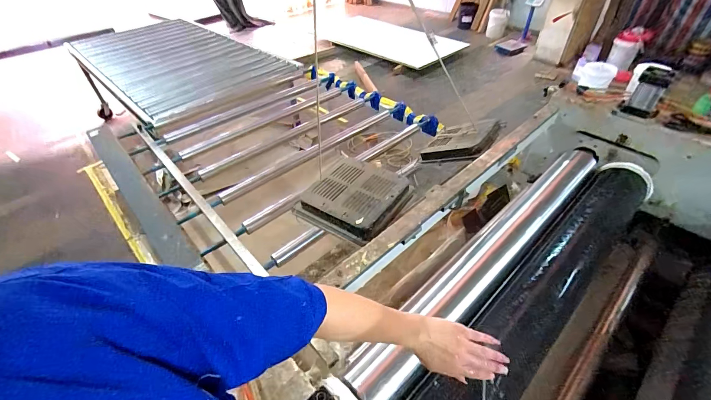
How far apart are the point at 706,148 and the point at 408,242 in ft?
3.79

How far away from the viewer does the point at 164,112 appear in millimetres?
2335

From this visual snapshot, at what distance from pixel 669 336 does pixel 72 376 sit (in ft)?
5.15

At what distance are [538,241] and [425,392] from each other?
2.157 ft

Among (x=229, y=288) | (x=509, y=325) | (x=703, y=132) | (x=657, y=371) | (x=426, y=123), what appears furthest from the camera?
(x=426, y=123)

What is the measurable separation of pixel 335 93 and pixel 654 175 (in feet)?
6.09

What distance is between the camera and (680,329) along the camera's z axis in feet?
3.55

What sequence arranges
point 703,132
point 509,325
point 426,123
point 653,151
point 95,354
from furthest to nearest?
point 426,123
point 653,151
point 703,132
point 509,325
point 95,354

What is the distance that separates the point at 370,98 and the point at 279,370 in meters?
1.92

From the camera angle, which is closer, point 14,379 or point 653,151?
point 14,379

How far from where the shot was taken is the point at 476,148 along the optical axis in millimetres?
1240

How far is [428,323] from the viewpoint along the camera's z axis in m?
0.52

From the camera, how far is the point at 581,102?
134.9 cm

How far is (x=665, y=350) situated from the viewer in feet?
3.47

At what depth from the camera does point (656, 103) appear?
1175mm

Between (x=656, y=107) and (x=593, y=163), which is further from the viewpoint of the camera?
(x=593, y=163)

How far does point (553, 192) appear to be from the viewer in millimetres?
1196

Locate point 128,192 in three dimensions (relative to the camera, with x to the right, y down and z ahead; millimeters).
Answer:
(-1360, -46, 1929)

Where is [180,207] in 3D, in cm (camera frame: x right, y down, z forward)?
(-139.2, 6.0, 255.8)

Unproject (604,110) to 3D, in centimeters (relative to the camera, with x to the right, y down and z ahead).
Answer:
(100.7, -36.1, 130.2)

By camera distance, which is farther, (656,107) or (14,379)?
(656,107)

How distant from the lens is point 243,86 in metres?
2.62

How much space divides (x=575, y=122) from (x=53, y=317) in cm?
170.9
